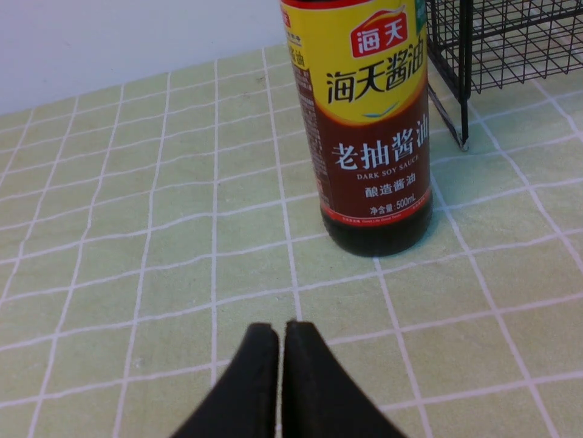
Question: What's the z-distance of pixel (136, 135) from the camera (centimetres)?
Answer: About 47.1 centimetres.

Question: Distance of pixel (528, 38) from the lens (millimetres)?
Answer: The depth is 466 millimetres.

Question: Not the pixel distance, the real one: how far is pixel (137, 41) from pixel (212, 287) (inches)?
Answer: About 12.1 inches.

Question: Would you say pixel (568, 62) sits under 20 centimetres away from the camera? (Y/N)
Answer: N.

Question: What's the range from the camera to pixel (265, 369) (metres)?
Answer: About 0.093 metres from the camera.

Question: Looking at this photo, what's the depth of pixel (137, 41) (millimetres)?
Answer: It's 524 millimetres away.

